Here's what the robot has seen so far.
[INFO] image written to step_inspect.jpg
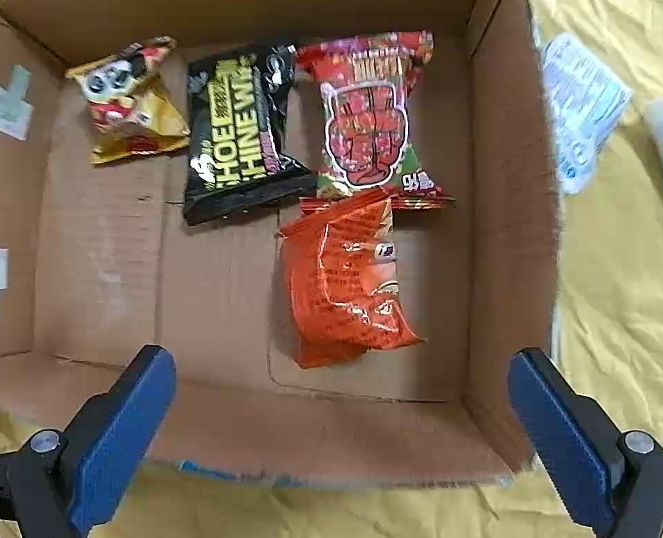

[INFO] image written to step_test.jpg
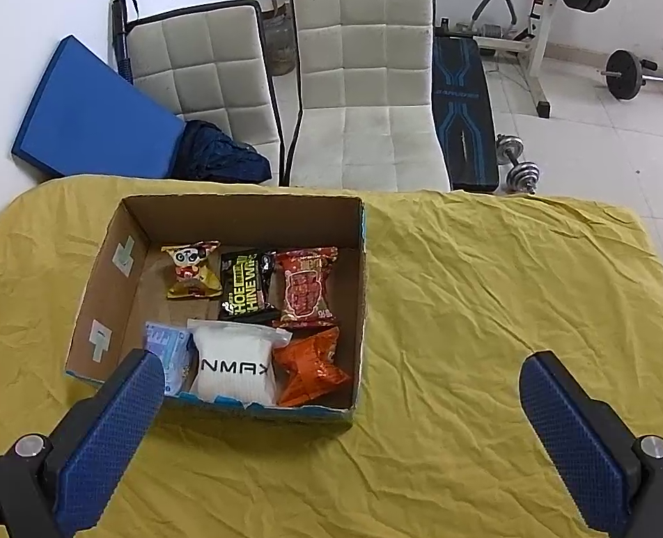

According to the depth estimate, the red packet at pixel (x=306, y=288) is fifty-three centimetres from the camera.
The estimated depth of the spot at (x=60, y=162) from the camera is seventy-three centimetres.
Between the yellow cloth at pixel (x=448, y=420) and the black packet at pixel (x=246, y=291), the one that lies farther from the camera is the black packet.
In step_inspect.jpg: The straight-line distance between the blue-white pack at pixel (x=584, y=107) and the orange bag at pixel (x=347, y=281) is eighteen centimetres.
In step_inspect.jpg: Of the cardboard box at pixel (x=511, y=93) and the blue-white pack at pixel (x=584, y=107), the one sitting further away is the blue-white pack.
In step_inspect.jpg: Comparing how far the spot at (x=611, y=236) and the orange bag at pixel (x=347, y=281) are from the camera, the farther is the spot at (x=611, y=236).
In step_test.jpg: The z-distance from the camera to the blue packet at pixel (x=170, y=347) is fifty centimetres.
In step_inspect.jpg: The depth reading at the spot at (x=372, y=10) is twenty-three centimetres.
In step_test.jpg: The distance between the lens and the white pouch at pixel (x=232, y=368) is forty-six centimetres.
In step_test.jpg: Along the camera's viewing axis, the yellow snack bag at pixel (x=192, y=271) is fifty-four centimetres out.
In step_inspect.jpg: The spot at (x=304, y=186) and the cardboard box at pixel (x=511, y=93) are twelve centimetres apart.
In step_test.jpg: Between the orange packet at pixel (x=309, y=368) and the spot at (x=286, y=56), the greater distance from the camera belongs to the spot at (x=286, y=56).
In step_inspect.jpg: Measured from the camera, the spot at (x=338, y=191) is twenty-three centimetres away.
